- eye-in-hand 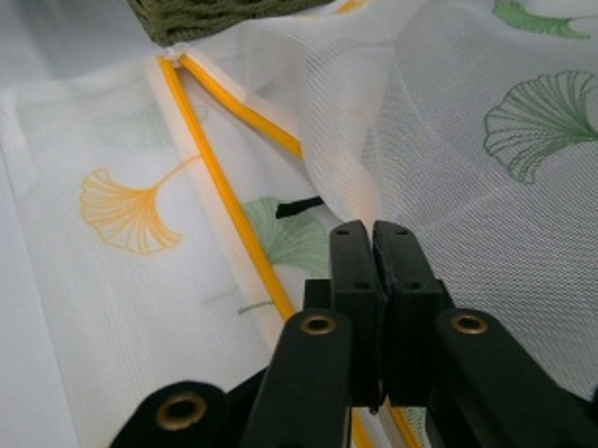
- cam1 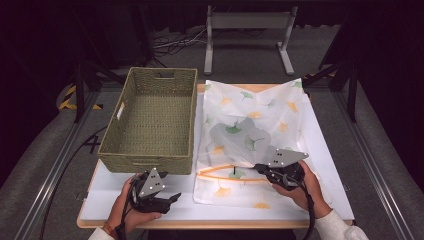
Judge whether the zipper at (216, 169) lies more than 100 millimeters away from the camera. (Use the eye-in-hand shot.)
yes
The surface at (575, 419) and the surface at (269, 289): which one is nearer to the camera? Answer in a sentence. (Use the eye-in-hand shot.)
Of the surface at (575, 419) and the surface at (269, 289), the one in front from the camera's view is the surface at (575, 419).
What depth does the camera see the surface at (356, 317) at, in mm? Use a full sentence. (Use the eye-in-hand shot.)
The camera's distance to the surface at (356, 317) comes out to 78 millimeters.
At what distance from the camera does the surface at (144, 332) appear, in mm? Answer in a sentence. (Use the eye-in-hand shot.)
Measured from the camera, the surface at (144, 332) is 164 millimeters away.
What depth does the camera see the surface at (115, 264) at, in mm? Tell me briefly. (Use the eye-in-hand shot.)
The scene depth at the surface at (115, 264) is 178 millimeters.
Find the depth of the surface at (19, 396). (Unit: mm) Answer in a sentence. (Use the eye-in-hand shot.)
Looking through the camera, the surface at (19, 396) is about 152 millimeters away.
